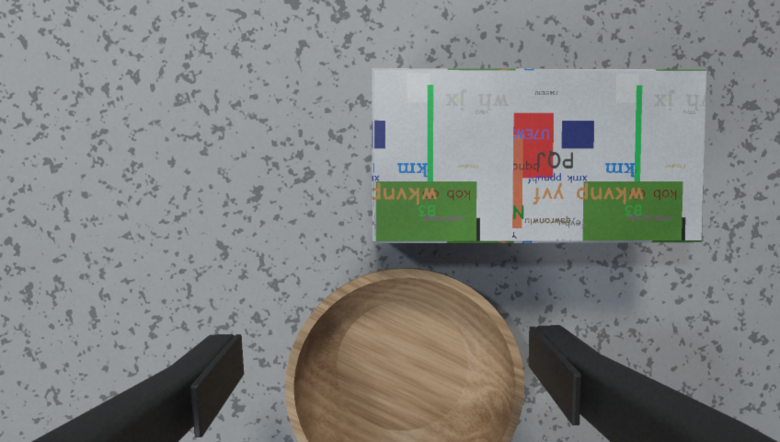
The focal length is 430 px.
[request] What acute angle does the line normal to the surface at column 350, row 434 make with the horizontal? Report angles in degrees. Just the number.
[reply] 50
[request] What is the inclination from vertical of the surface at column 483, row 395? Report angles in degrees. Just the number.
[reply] 49
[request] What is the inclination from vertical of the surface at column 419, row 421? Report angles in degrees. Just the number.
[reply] 90
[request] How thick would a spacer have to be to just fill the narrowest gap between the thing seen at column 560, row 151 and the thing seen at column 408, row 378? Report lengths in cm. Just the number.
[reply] 1.2
